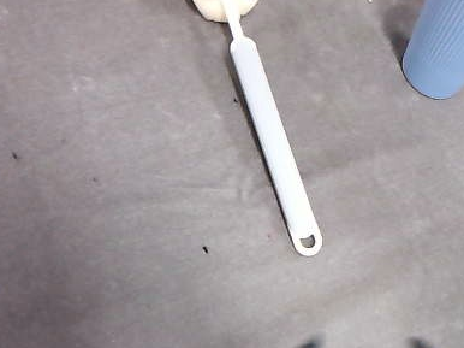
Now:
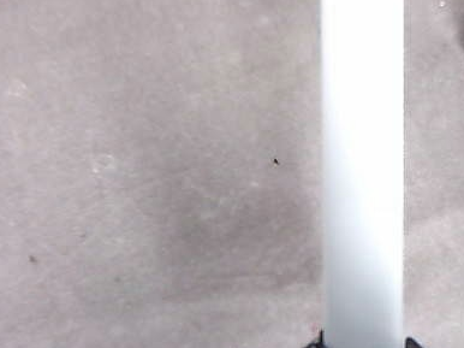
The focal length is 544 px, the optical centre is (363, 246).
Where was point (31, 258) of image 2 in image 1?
[14, 155]
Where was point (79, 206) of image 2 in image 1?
[59, 117]
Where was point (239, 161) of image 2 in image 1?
[204, 97]
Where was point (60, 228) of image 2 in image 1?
[41, 132]
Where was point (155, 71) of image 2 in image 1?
[128, 16]
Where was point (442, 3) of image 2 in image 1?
[370, 0]
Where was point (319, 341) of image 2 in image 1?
on the gripper
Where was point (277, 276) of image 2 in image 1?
[238, 190]
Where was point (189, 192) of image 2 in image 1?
[160, 116]
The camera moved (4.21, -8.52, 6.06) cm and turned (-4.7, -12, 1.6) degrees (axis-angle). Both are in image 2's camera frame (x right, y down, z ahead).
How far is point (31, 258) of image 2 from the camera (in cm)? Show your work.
Same point in image 1: (14, 155)
Lens distortion: small
With the camera's turn undone = (14, 155) rotated by (4.7, 12, -1.6) degrees = (151, 128)
Shift in y = 128 - 258 = -130 px
Pixels from centre = 128 - 246 = -118 px
Depth = (focal length * move down - pixels from centre * move ahead) / shift = (544 * (-8.52) - (-118) * 6.06) / (-130) = (-4634.88 - (-715.08)) / (-130) = -3919.8 / (-130) = 30.2 cm
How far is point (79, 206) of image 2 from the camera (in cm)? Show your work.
Same point in image 1: (59, 117)
Lens distortion: small
With the camera's turn undone = (59, 117) rotated by (4.7, 12, -1.6) degrees = (186, 89)
Shift in y = 89 - 206 = -117 px
Pixels from centre = 89 - 246 = -157 px
Depth = (focal length * move down - pixels from centre * move ahead) / shift = (544 * (-8.52) - (-157) * 6.06) / (-117) = (-4634.88 - (-951.42)) / (-117) = -3683.46 / (-117) = 31.5 cm
